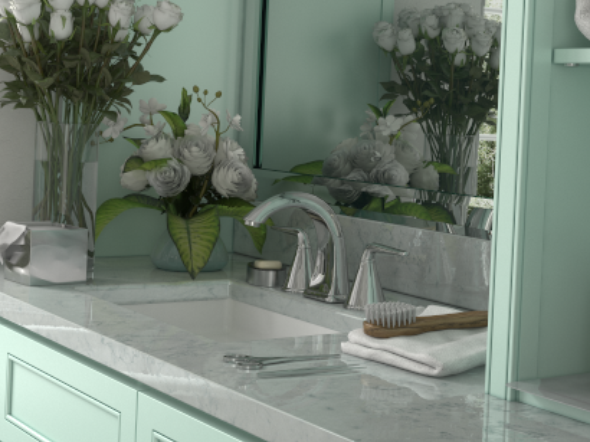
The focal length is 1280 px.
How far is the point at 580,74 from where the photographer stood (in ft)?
5.40

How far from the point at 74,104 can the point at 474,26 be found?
0.90 metres

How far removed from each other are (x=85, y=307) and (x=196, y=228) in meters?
0.43

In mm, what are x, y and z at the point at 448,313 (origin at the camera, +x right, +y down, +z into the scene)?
(245, 147, 2042)

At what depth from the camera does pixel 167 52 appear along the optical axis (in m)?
2.97

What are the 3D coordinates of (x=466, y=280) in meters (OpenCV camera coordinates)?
(0.32, 0.11, 2.36)

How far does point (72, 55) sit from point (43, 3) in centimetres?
17

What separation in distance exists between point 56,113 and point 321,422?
4.29ft

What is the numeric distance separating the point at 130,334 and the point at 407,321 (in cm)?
43

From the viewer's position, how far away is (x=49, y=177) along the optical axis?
8.65 feet

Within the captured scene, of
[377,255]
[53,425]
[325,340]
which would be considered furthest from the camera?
[377,255]

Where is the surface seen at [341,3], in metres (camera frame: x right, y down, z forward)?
(0.10, -0.47, 2.72)

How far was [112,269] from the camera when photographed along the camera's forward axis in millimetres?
2736

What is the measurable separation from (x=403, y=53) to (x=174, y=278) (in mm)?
652

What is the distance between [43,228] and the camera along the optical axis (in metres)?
2.54

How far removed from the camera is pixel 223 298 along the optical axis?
8.72ft

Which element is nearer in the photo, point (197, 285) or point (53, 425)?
point (53, 425)

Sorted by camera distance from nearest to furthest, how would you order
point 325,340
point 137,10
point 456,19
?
1. point 325,340
2. point 456,19
3. point 137,10

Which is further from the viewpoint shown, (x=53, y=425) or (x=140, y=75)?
(x=140, y=75)

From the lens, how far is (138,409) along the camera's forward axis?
74.9 inches

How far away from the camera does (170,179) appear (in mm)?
2656

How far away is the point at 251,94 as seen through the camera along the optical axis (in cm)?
303

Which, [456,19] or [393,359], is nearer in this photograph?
[393,359]
